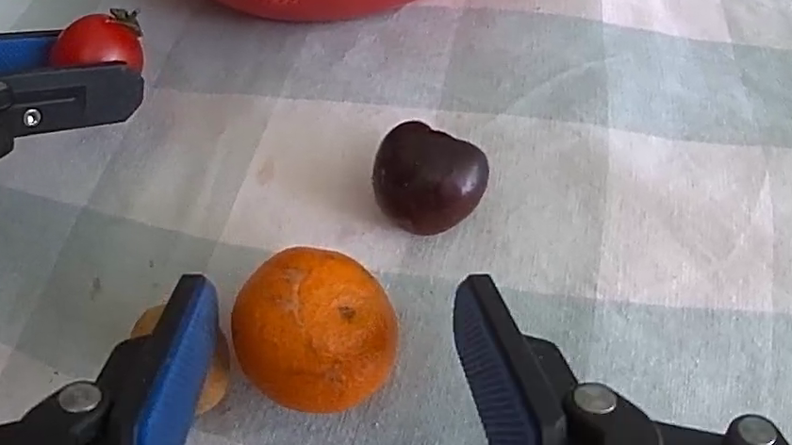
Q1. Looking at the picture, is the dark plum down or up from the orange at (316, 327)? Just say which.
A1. up

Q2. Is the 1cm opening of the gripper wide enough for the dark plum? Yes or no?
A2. no

